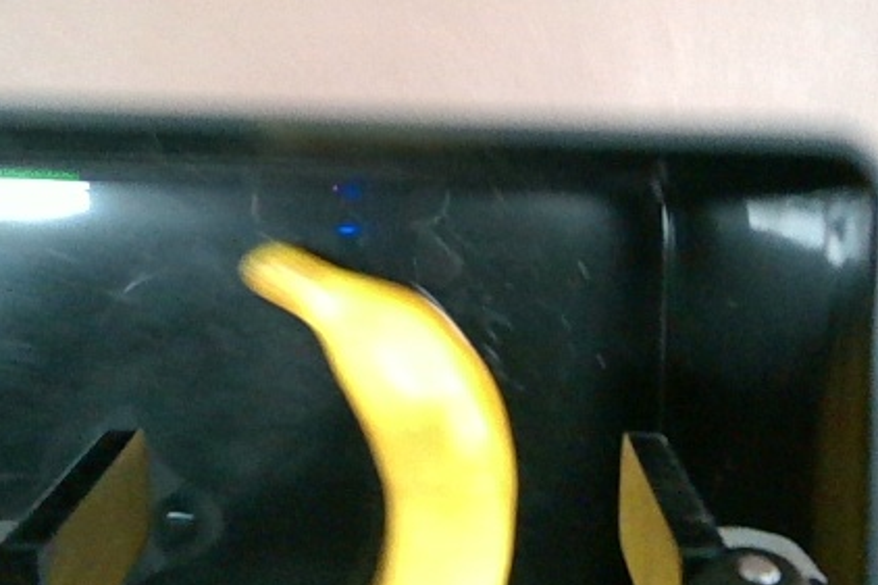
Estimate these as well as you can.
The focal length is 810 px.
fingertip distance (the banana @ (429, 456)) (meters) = 0.059
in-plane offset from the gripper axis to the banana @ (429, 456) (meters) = right 0.009, then down 0.020
